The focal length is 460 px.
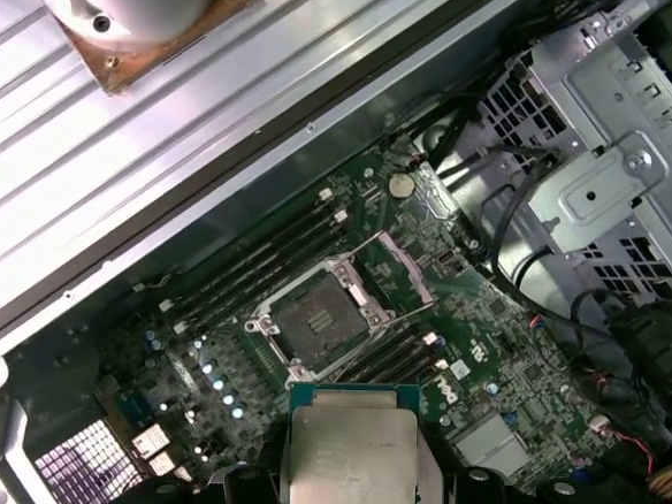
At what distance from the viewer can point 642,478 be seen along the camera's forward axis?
31.9cm

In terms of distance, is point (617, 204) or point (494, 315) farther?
point (494, 315)

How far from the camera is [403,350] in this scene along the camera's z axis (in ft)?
1.165

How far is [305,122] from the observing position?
215mm

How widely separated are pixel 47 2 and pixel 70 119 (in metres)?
0.088

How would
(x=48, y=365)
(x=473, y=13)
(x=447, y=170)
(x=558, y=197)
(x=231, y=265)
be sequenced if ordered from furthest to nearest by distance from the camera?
1. (x=447, y=170)
2. (x=231, y=265)
3. (x=558, y=197)
4. (x=48, y=365)
5. (x=473, y=13)

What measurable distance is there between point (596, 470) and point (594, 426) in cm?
3.2

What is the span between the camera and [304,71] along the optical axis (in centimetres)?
39.1

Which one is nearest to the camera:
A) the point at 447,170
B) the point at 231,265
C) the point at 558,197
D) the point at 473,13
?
the point at 473,13

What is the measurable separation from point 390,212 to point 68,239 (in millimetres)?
270

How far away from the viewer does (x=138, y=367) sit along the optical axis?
35.3 centimetres

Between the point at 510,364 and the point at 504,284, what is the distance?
6.4 centimetres

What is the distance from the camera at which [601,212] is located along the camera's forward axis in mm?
286

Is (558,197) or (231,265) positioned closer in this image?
(558,197)

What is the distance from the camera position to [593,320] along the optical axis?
380 millimetres

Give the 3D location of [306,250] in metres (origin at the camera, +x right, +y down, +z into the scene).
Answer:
(-0.023, -0.001, 0.360)

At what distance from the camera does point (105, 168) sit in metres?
0.382

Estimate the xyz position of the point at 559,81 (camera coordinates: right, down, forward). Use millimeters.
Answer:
(142, -108, 292)

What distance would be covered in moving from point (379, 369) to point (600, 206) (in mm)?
191

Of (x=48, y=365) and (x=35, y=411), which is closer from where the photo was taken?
(x=35, y=411)

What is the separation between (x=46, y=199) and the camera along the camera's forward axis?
37.8cm

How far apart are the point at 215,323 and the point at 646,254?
0.309 metres

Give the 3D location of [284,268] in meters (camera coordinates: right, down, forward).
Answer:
(-0.040, 0.013, 0.359)
